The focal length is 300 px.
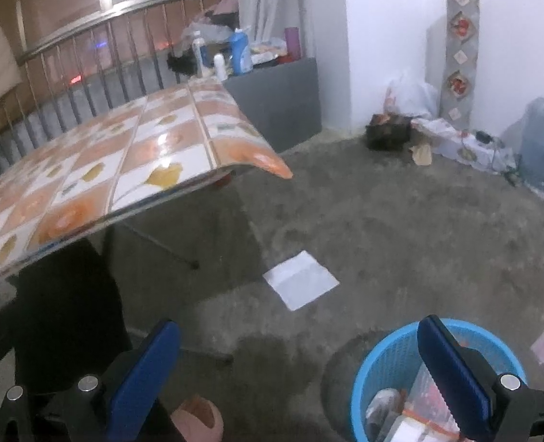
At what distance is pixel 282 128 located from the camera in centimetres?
128.4

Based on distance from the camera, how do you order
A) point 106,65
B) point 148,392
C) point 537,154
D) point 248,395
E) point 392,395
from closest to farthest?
point 148,392 < point 392,395 < point 248,395 < point 537,154 < point 106,65

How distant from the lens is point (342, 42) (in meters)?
1.144

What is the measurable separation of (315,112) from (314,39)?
39.7 cm

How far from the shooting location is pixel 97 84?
193.6cm

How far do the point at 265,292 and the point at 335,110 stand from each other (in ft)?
3.422

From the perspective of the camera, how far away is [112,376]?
0.067m

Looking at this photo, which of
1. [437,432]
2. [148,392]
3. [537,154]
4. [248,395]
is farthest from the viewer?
[537,154]

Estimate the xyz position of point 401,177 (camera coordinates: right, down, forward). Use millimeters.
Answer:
(491, -173, 1051)

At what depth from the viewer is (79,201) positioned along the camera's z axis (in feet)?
0.820

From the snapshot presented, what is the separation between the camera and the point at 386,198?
0.961 metres

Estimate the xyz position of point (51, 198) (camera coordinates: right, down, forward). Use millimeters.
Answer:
(-265, -32, 281)

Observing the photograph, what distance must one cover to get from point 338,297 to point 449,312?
0.908 feet

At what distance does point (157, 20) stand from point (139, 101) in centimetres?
193.2

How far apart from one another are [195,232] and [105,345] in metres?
0.778

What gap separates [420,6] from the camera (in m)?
1.113

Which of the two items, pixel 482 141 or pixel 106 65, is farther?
pixel 106 65

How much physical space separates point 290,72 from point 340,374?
45.71 inches

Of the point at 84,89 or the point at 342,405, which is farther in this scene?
the point at 84,89

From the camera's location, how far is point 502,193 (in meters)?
0.887

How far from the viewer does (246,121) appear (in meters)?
0.376

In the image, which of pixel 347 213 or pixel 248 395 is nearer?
pixel 248 395

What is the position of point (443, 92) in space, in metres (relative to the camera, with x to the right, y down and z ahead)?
(0.812, -0.645, 1.172)
